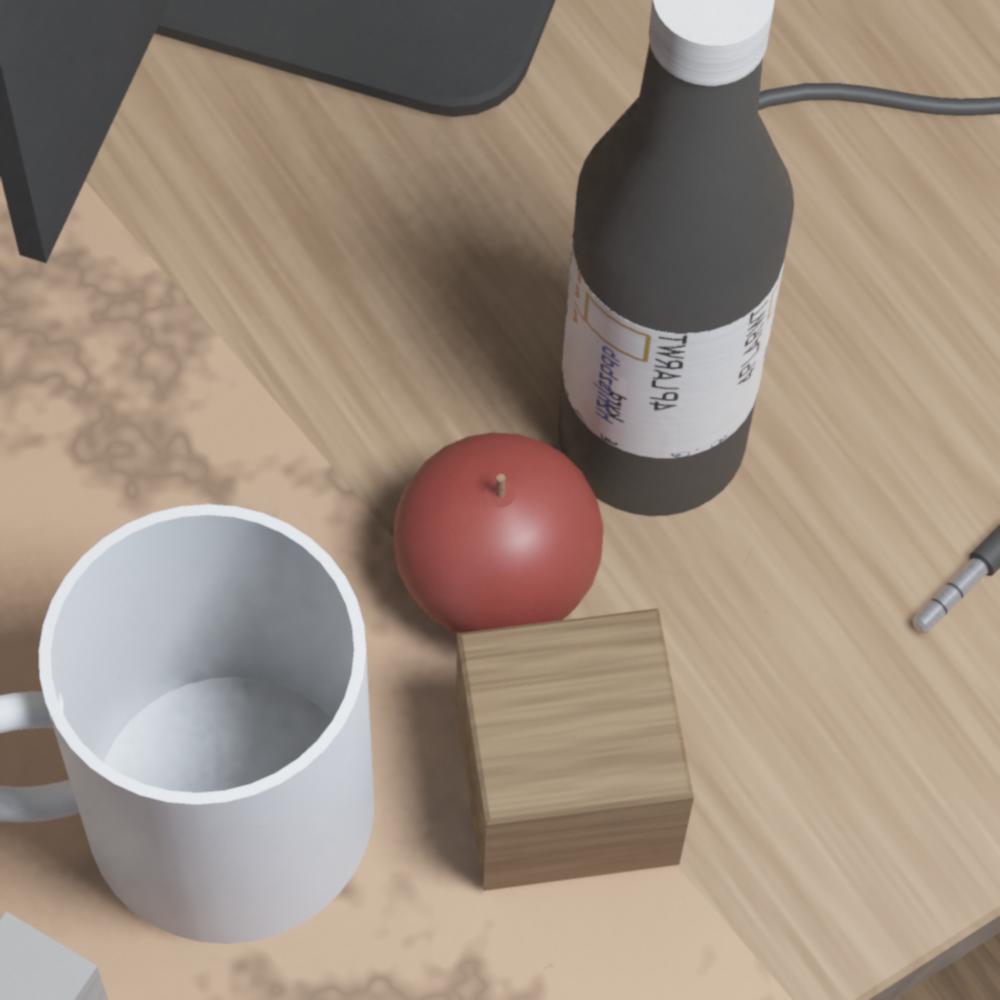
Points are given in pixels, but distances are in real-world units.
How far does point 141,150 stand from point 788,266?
0.22 m

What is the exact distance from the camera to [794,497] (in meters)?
0.93

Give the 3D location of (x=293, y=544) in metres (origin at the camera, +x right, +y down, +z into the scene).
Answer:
(-0.055, 0.012, 0.792)

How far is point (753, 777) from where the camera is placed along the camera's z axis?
0.89 m

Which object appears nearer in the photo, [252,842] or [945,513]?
[252,842]

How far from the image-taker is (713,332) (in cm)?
82.3

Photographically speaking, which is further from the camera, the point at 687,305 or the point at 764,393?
the point at 764,393

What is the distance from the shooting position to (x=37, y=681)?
894 millimetres

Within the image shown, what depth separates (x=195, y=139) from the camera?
983mm

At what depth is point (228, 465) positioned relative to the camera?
3.043 ft

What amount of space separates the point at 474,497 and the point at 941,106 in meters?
0.24

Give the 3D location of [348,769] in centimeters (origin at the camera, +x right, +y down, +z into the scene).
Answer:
(-4.1, 7.2, 79.6)

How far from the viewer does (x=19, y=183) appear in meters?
0.78

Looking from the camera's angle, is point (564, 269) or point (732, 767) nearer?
point (732, 767)

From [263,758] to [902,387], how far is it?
23.8 centimetres

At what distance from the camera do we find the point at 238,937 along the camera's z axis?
0.85 meters

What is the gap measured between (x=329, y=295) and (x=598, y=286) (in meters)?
0.16

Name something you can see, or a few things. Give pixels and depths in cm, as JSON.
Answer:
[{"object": "plug", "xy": [962, 582], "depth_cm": 90.7}]
